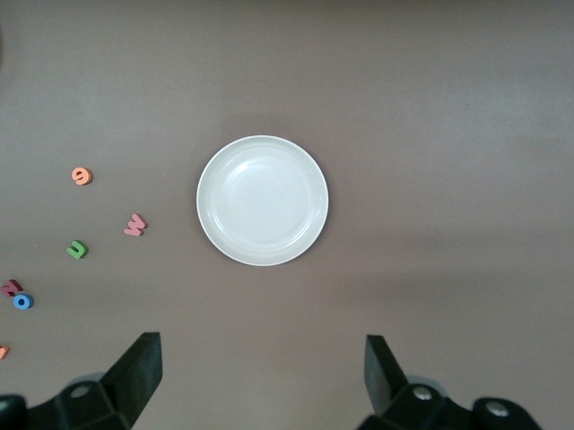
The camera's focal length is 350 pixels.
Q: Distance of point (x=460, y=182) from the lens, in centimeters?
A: 54.5 centimetres
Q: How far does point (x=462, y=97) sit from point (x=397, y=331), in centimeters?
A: 38.9 centimetres
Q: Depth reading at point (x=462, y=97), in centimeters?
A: 52.7 centimetres
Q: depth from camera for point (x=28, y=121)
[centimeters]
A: 52.4 centimetres
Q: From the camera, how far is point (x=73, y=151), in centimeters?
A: 53.2 centimetres
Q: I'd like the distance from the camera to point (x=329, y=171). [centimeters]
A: 54.1 centimetres
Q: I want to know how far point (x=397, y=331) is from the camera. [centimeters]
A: 58.0 centimetres
